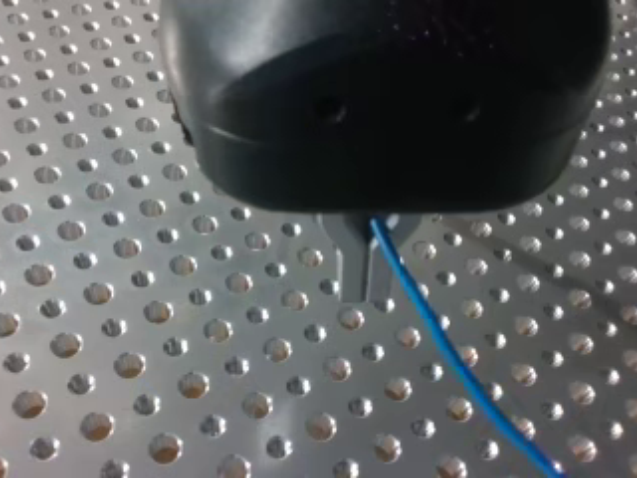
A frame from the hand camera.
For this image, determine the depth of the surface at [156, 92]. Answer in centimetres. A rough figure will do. Roughly 26 cm from the viewpoint.
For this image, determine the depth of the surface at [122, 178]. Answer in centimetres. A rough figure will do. Roughly 23 cm from the viewpoint.
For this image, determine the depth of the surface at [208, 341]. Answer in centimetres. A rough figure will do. Roughly 19 cm from the viewpoint.
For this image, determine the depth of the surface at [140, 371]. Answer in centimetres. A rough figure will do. Roughly 18 cm from the viewpoint.
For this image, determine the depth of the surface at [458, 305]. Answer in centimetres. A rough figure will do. Roughly 22 cm from the viewpoint.
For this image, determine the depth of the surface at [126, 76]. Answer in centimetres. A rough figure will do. Roughly 26 cm from the viewpoint.
